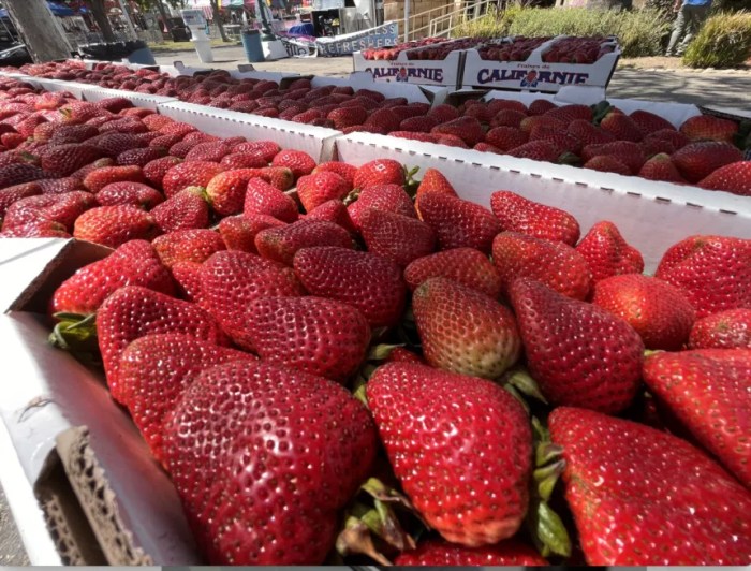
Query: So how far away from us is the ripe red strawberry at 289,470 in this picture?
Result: 4.0in
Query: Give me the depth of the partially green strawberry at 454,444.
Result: 4.1in
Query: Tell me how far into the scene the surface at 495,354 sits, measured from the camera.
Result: 4.7in
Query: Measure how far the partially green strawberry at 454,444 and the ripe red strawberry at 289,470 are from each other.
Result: 1.5in
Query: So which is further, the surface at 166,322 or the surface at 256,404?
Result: the surface at 166,322
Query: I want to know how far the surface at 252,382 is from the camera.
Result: 4.4in
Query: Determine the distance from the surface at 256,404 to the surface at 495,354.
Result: 2.4in
